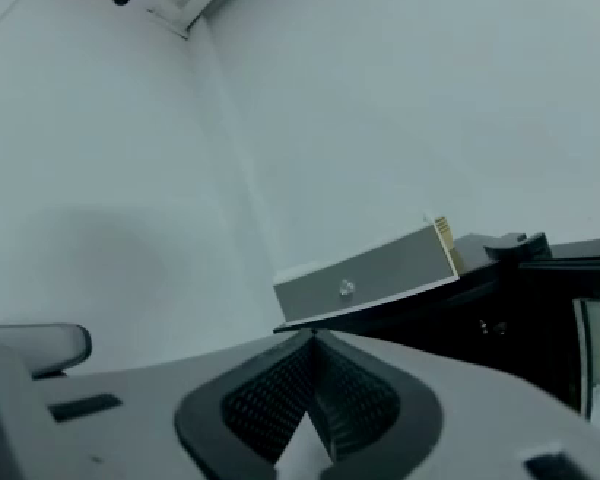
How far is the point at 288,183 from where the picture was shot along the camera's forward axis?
0.697 metres

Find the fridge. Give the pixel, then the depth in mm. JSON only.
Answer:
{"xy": [501, 328], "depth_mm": 217}

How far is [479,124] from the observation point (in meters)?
0.417

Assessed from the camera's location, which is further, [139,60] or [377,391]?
[139,60]

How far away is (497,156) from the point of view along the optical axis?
0.407 metres

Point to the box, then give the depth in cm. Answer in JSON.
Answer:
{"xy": [370, 276], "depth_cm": 25.6}

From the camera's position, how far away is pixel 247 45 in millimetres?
769

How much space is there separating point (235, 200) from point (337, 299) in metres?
0.606

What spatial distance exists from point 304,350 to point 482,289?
0.235 m

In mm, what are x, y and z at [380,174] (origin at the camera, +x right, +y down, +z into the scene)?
(219, -179, 561)

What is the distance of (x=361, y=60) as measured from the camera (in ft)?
1.804

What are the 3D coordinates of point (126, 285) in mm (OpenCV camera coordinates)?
(-425, 115, 465)

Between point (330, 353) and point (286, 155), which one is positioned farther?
point (286, 155)

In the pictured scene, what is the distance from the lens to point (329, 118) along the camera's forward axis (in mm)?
618

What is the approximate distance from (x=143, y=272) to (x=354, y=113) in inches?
28.80

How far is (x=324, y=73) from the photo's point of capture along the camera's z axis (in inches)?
24.11

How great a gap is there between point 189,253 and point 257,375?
0.654 m

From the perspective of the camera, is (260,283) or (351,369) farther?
(260,283)

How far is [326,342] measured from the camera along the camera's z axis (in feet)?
0.317
